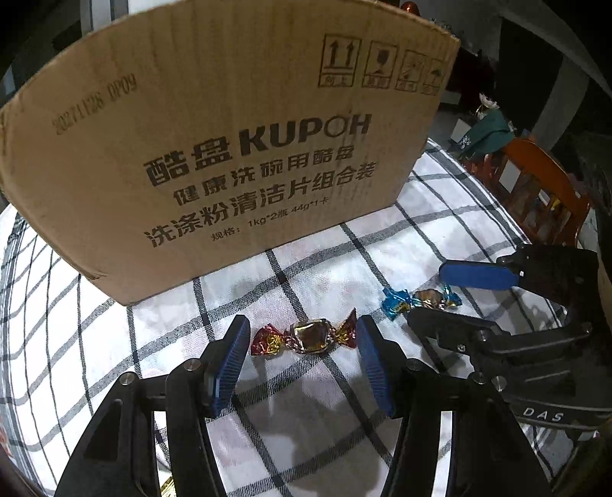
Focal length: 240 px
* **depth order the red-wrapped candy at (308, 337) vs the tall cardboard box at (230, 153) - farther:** the red-wrapped candy
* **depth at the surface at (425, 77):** 82 millimeters
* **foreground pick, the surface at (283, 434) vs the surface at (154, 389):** the surface at (154, 389)
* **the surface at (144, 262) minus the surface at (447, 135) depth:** -1739 millimeters
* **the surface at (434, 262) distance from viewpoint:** 167 millimeters
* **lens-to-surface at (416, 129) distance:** 117 millimeters
